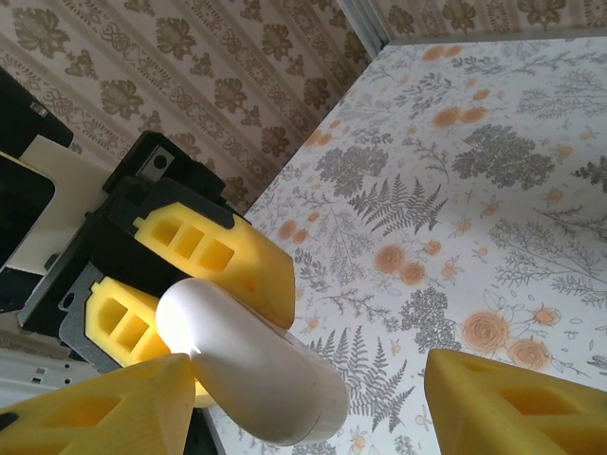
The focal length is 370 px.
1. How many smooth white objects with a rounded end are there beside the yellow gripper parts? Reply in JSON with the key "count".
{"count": 1}
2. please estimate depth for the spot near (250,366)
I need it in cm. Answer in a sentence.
The spot near (250,366) sits about 8.7 centimetres away.
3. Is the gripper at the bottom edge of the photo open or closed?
The gripper at the bottom edge is open.
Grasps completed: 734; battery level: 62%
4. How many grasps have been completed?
734 grasps
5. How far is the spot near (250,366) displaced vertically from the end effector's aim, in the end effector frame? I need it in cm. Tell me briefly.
Should be 0.5 centimetres up.
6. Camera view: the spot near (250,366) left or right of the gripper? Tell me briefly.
Should be left.
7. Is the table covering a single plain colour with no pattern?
No, it has a plant pattern.
